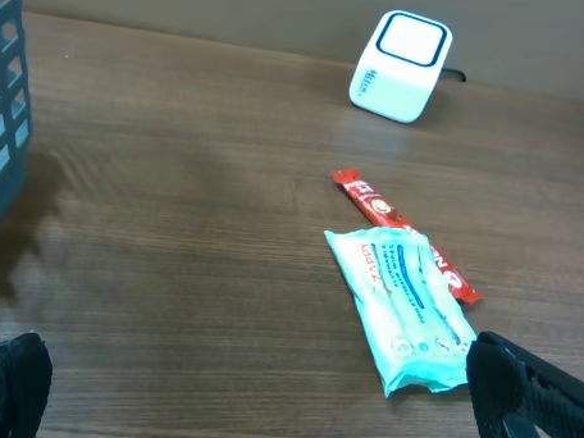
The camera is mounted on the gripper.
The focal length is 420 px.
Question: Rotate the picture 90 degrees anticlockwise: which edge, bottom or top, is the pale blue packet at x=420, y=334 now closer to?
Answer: top

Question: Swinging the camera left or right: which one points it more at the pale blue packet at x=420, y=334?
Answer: right

